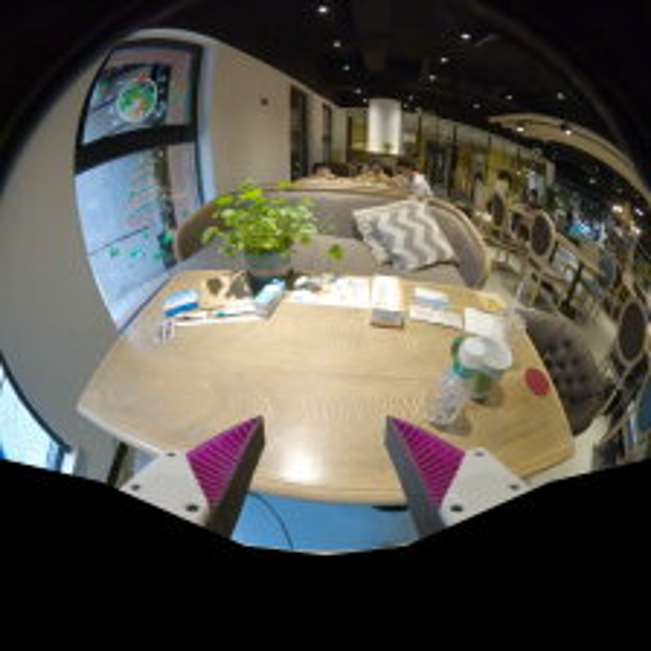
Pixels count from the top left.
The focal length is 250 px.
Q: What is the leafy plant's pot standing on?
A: The pot is standing on the wooden table, at its far edge.
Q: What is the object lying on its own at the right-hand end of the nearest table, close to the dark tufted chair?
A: It is a flat, round red disc.
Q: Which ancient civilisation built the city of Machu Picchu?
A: The Inca
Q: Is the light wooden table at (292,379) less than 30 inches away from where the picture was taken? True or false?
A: True
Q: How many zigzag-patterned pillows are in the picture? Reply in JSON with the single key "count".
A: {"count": 1}
